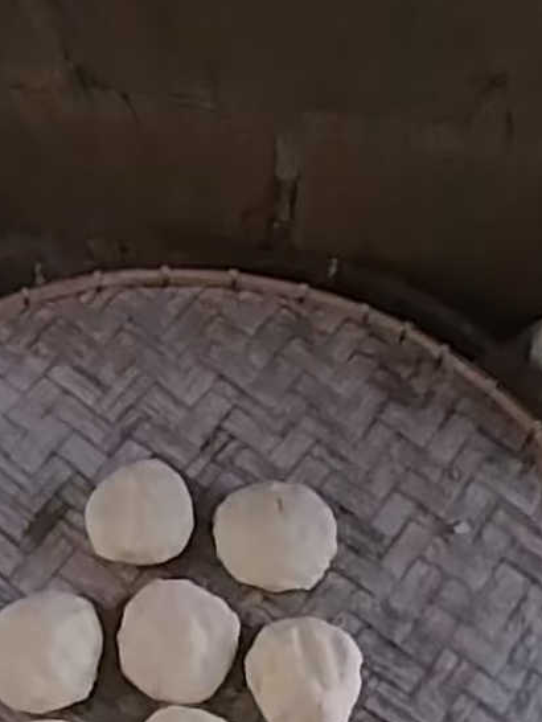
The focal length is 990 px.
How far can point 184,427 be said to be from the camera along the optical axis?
0.852 metres

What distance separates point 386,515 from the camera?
2.665 feet

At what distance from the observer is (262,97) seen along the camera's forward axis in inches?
32.52

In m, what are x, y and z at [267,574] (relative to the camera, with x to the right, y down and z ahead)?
(-0.002, 0.165, 0.757)

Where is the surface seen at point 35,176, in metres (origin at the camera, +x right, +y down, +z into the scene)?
(-0.211, -0.158, 0.924)

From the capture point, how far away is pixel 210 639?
710 millimetres

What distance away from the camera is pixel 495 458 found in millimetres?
846

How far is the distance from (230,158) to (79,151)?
130 millimetres

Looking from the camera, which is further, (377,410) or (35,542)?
(377,410)

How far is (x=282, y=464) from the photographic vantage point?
84.1cm

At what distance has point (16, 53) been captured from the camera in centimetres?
80.6

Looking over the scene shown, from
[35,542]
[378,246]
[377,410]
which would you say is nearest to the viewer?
[35,542]

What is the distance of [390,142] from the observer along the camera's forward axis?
0.853 metres

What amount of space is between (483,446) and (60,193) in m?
0.441

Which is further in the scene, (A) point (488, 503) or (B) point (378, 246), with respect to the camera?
(B) point (378, 246)

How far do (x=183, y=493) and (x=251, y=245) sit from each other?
27.7 cm

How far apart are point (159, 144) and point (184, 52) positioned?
0.098 m

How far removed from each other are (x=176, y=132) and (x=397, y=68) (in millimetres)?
186

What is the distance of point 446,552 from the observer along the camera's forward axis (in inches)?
31.20

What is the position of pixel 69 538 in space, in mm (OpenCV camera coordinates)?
(-163, 143, 784)

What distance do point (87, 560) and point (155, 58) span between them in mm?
384

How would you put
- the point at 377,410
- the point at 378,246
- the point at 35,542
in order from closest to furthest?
1. the point at 35,542
2. the point at 377,410
3. the point at 378,246
